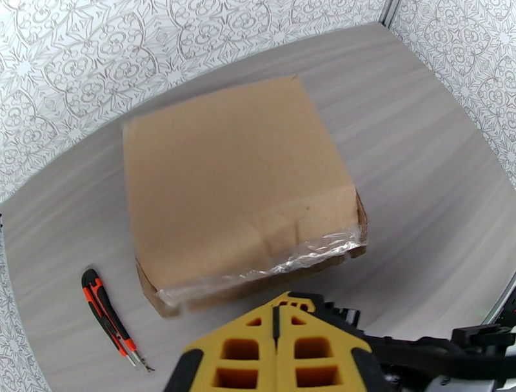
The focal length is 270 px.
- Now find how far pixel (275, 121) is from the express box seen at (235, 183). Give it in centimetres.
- 8.5 cm.
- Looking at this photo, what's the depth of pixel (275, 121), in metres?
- 0.295 m.
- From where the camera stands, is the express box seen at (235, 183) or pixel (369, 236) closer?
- The express box seen at (235, 183).
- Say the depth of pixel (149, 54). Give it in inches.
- 16.1 in.
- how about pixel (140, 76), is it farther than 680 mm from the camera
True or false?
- False.
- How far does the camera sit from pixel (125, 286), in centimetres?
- 34.4 cm.
